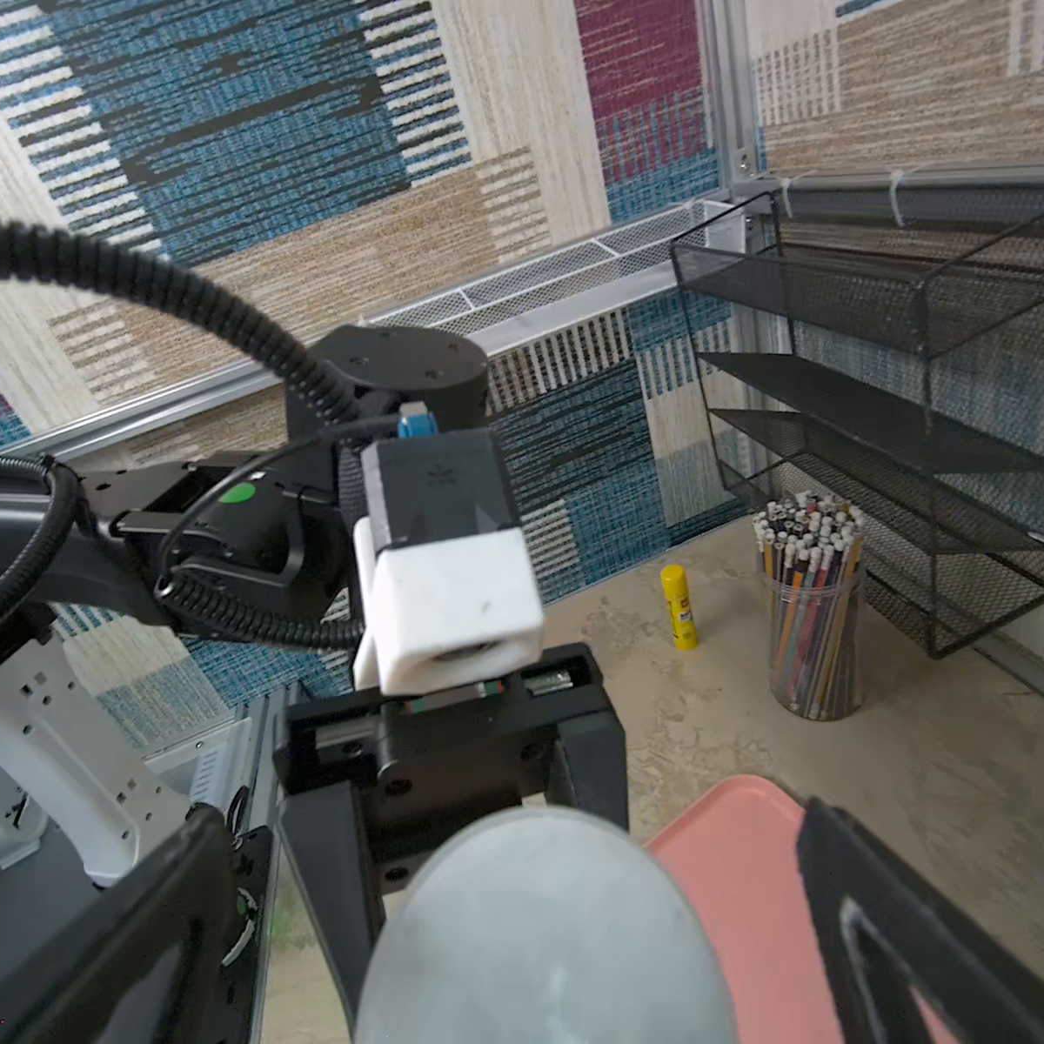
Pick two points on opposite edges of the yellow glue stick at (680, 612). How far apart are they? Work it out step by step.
Physical size ≈ 10.0 cm
Edges: (670, 564), (688, 649)
Apparent size = sqrt((688 - 670)^2 + (649 - 564)^2) = 87 px
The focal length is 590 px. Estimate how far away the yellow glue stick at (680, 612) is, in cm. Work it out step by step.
Distance = focal length * physical size / apparent size = 590 * 10.0 / 87 = 67.8 cm
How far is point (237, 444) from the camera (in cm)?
67.8
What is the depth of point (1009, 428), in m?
0.502
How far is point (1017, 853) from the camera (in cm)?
42.2
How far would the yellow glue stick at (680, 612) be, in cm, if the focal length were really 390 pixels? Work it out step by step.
Distance = focal length * physical size / apparent size = 390 * 10.0 / 87 = 44.8 cm
